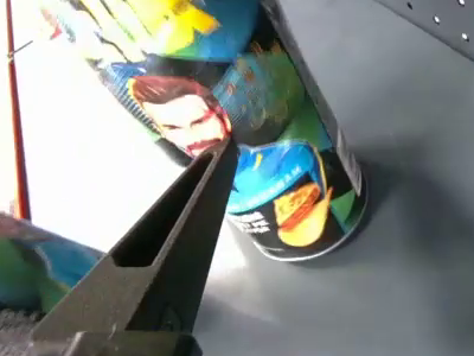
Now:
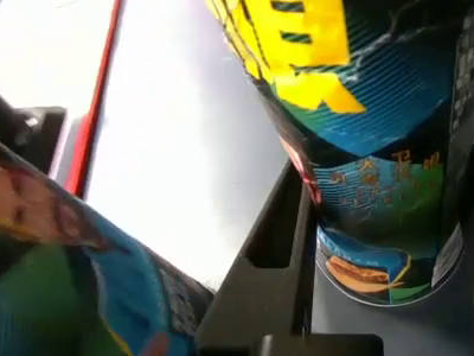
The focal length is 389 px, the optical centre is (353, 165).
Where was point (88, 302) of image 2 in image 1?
[36, 268]
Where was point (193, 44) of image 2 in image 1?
[91, 92]
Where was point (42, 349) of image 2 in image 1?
[8, 292]
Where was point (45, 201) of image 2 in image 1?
out of view
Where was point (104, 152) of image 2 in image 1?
[40, 203]
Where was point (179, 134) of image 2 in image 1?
[99, 167]
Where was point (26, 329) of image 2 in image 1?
out of view
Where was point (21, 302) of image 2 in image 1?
out of view
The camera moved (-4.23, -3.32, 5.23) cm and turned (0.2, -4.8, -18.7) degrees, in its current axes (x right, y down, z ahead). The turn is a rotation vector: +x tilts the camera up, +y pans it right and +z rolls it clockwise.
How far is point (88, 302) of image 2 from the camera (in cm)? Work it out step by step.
Same point in image 1: (36, 268)
Lens distortion: small
With the camera's turn undone = (36, 268) rotated by (-0.2, 4.8, 18.7) degrees = (71, 168)
Disparity in y = 168 - 302 = -134 px
Pixels from centre = 168 - 165 = 3 px
Depth = (focal length × move down - pixels from centre × move ahead) / disparity = (389 × (-3.32) - 3 × 5.23) / (-134) = (-1291.48 - 15.69) / (-134) = -1307.17 / (-134) = 9.8 cm
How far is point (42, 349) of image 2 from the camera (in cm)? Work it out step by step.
Same point in image 1: (8, 292)
Lens distortion: small
With the camera's turn undone = (8, 292) rotated by (-0.2, 4.8, 18.7) degrees = (41, 180)
Disparity in y = 180 - 349 = -169 px
Pixels from centre = 180 - 165 = 15 px
Depth = (focal length × move down - pixels from centre × move ahead) / disparity = (389 × (-3.32) - 15 × 5.23) / (-169) = (-1291.48 - 78.45) / (-169) = -1369.93 / (-169) = 8.1 cm
